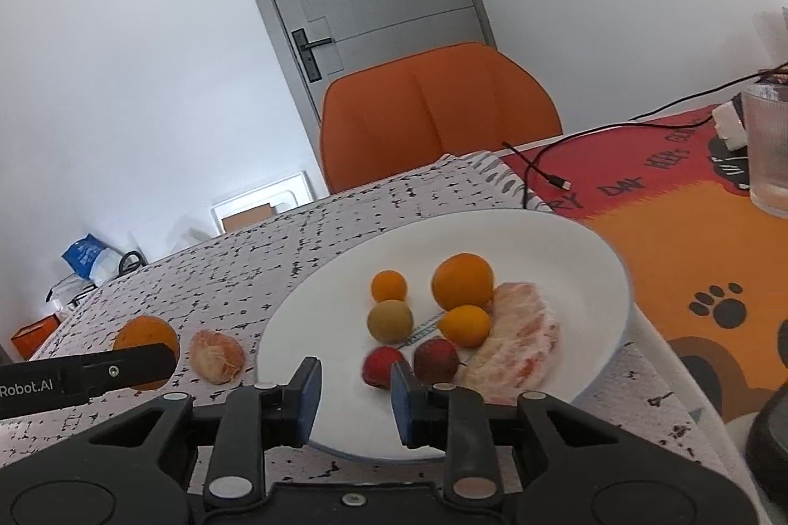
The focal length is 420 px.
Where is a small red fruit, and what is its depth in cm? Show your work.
Pixel: (380, 366)
Opposite edges: (371, 386), (390, 346)
Apparent size = sqrt((390 - 371)^2 + (386 - 346)^2) = 44 px
True size: about 2.3 cm
Distance = focal length * true size / apparent size = 420 * 2.3 / 44 = 22.0 cm
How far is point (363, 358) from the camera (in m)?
0.244
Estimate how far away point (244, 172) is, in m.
1.762
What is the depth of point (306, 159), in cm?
174.1
